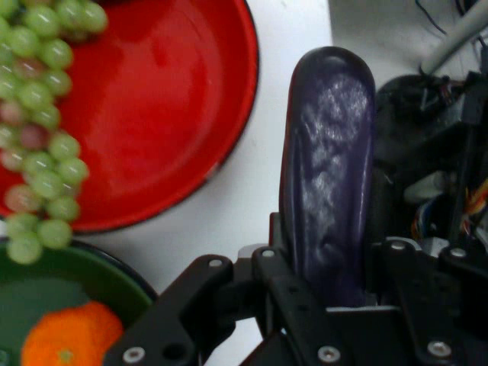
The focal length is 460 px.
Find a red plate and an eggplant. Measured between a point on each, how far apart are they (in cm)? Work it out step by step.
Red plate: at (168, 99), depth ≈ 34.6 cm
Eggplant: at (329, 168), depth ≈ 16.9 cm
Gap in the image plane ≈ 10.5 cm
Depth gap = 34.6 - 16.9 = 17.7 cm
Total distance = √(gap in the image plane² + depth gap²) = √(10.5² + 17.7²) = 20.6 cm
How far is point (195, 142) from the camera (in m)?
0.34
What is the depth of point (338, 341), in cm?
9.7
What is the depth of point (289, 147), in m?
0.17
